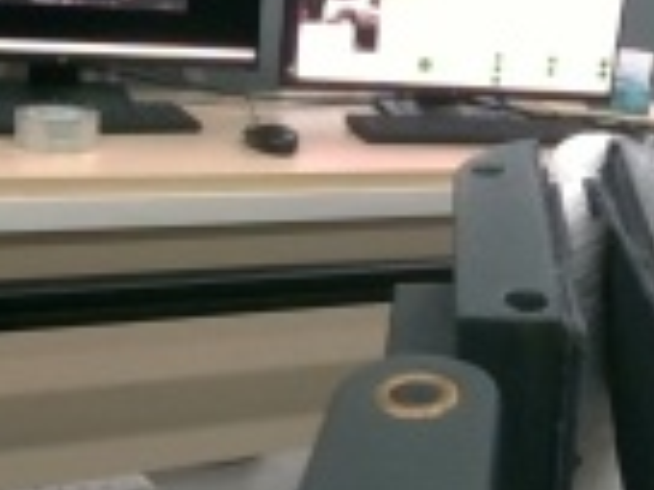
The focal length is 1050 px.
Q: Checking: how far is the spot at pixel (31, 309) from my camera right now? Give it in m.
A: about 0.986m
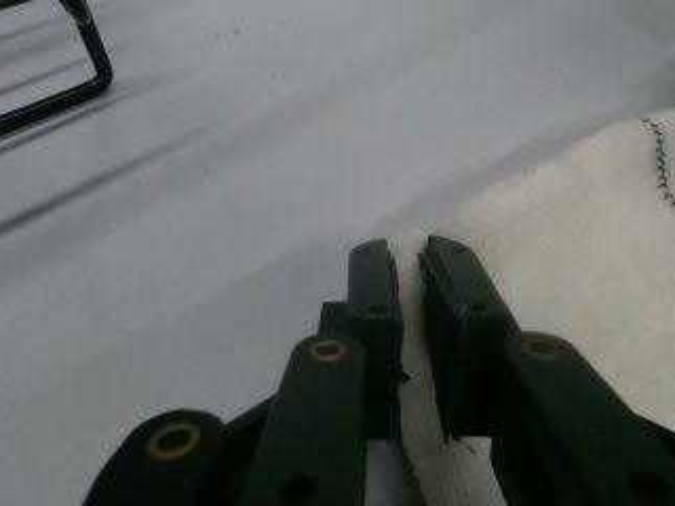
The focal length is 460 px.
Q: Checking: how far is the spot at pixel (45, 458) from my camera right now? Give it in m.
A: about 0.094m
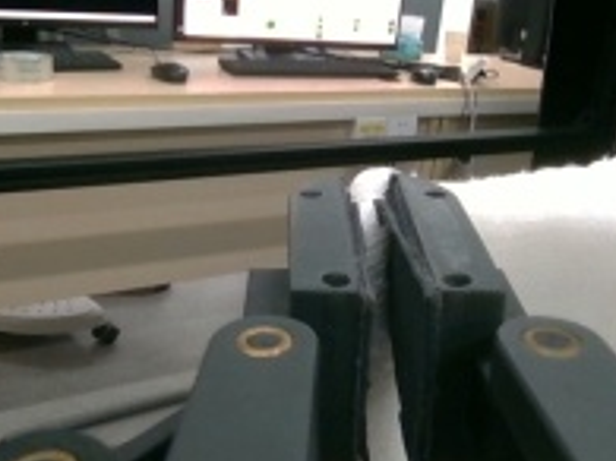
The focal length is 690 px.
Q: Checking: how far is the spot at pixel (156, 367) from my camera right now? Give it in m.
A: about 1.742m
